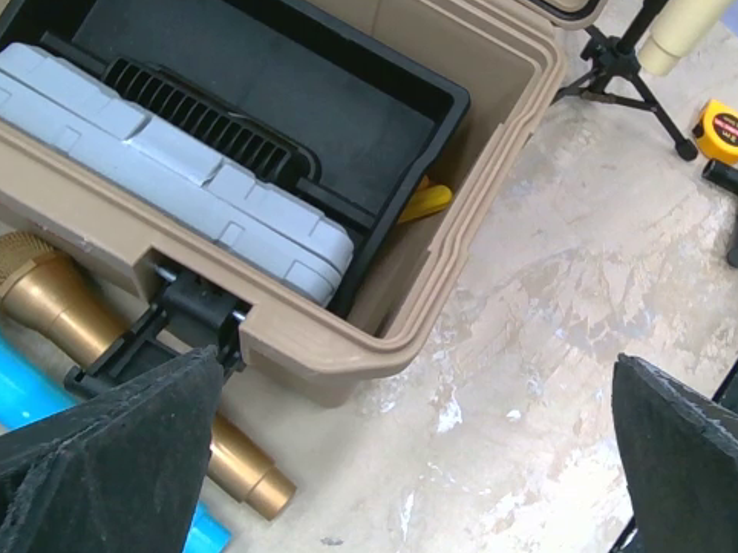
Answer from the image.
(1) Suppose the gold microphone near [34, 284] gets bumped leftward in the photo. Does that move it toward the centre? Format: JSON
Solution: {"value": "no"}
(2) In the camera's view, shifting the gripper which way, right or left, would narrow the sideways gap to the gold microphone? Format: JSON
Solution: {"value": "left"}
